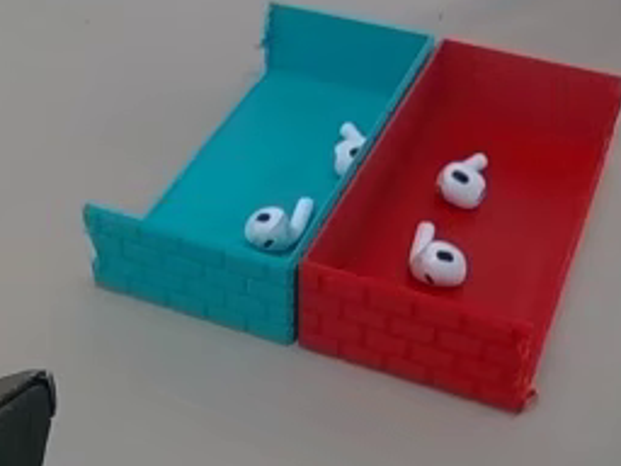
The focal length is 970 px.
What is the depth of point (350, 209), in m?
0.310
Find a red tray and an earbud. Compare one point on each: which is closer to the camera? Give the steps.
Red tray: at (539, 117), depth: about 37.1 cm
Earbud: at (437, 263), depth: about 30.3 cm
Compare the depths: 30.3 < 37.1
Answer: earbud
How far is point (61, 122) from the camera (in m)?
0.380
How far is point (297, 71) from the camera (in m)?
0.396
